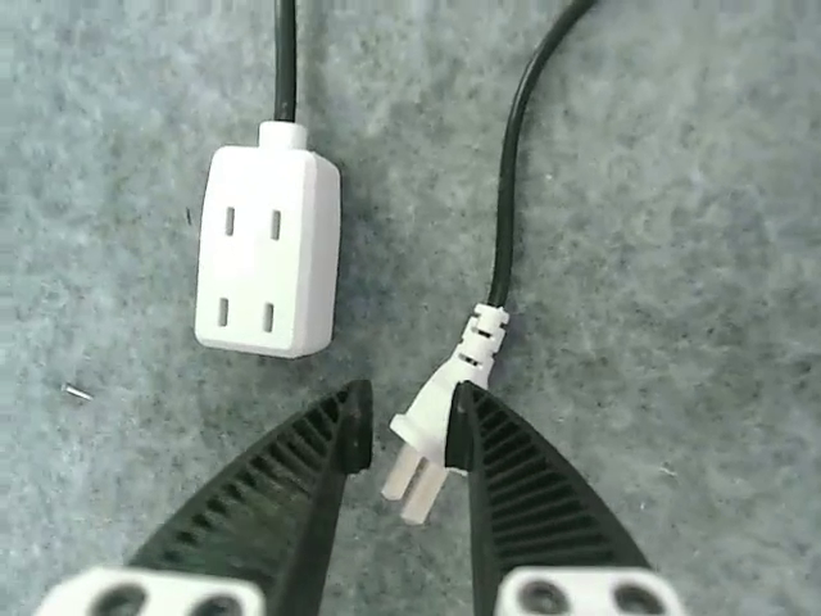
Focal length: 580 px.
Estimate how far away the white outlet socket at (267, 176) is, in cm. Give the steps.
Actual size: about 3.1 cm
Endpoints: (209, 173), (341, 182)
Size in pixels = sqrt((341 - 209)^2 + (182 - 173)^2) = 132 px
Depth = focal length * actual size / size in pixels = 580 * 3.1 / 132 = 13.6 cm
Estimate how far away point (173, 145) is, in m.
0.162
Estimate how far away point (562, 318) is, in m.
0.139
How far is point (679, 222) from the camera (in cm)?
13.1
